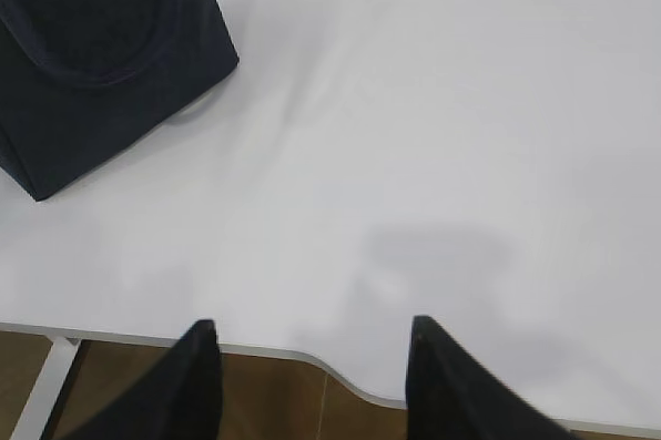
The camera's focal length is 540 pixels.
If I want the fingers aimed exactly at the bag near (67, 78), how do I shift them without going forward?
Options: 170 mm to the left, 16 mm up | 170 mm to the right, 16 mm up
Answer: 170 mm to the left, 16 mm up
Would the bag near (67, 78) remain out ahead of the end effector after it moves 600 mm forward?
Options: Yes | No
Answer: No
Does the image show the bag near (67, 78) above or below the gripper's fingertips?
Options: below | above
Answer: above
